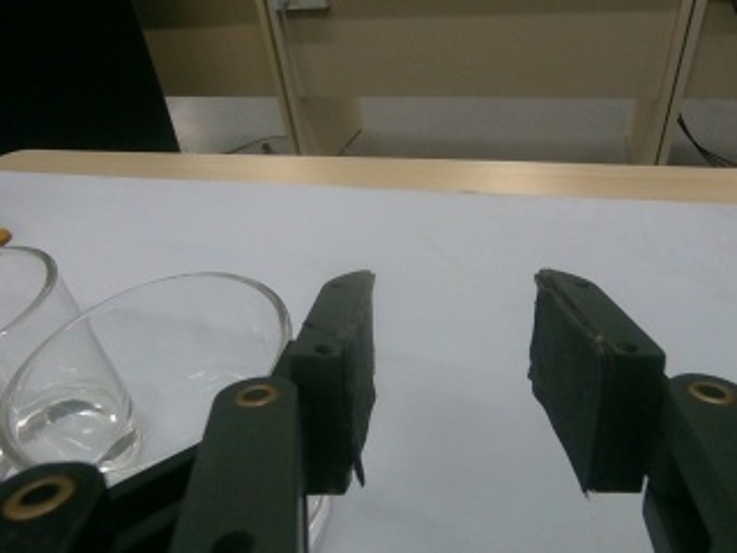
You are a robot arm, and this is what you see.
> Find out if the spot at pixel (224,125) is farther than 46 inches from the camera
Yep.
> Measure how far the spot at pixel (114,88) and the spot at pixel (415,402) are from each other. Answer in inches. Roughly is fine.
That's roughly 58 inches.
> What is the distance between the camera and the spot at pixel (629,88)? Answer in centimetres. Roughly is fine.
It's roughly 140 centimetres from the lens.
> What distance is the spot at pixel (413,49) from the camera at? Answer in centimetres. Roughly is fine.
Its depth is about 151 centimetres.
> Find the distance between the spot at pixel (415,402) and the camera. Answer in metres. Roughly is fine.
I'd estimate 0.22 metres.
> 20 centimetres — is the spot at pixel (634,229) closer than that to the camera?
Nope.
